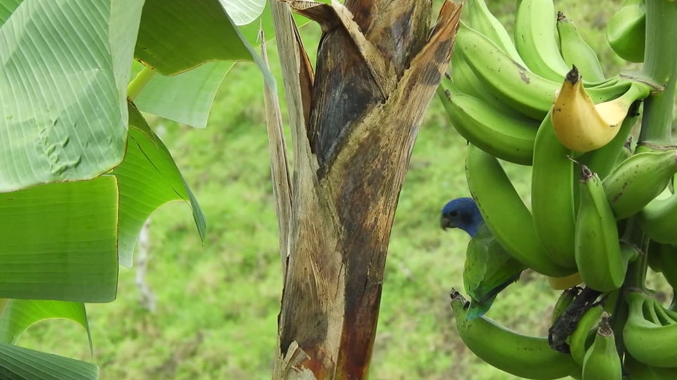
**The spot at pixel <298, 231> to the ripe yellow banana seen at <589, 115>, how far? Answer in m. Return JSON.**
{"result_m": 0.33}

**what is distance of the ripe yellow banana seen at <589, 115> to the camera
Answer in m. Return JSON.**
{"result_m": 1.25}

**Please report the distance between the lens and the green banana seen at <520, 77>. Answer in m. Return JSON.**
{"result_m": 1.37}

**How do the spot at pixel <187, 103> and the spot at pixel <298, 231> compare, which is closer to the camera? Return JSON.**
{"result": "spot at pixel <298, 231>"}

